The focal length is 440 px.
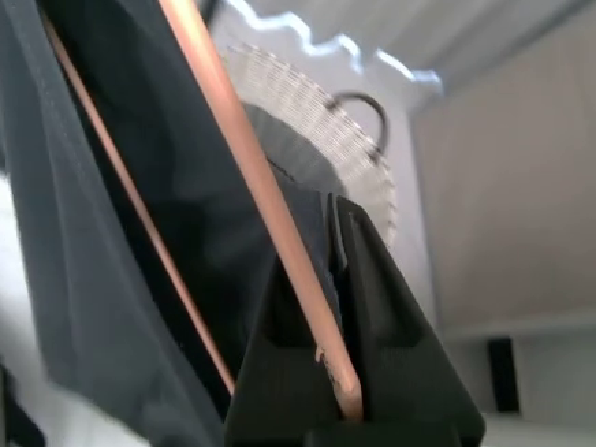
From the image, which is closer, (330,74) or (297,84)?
(297,84)

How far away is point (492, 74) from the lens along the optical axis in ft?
4.62

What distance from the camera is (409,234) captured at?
1.52 m

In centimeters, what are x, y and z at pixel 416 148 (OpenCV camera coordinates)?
(43.2, -27.6, 162.8)

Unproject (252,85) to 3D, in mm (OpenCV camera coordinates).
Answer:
(-99, -296, 943)

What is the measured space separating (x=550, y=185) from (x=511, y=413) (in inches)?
26.29

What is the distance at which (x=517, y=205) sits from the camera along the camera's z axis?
126.0 centimetres

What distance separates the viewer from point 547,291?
1147mm

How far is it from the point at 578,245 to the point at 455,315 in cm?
41.1

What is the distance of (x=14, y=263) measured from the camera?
0.95 metres

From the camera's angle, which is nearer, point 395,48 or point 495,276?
point 495,276

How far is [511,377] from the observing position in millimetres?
1321

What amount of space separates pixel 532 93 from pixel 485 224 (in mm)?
400

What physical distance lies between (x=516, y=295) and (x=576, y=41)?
70.6 centimetres

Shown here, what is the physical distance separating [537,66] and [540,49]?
0.162 ft

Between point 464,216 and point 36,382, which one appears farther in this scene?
point 464,216

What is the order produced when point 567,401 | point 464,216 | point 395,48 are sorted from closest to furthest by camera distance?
point 567,401
point 464,216
point 395,48

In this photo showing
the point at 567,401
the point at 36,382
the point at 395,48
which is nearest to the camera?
the point at 36,382

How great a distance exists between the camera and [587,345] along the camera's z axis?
44.59 inches

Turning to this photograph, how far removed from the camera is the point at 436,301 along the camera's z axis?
4.724 feet

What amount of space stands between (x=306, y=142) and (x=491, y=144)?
2.234 feet

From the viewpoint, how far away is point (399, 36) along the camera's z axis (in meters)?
1.59

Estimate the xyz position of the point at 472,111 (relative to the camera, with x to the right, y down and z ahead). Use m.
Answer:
(0.569, -0.368, 1.452)
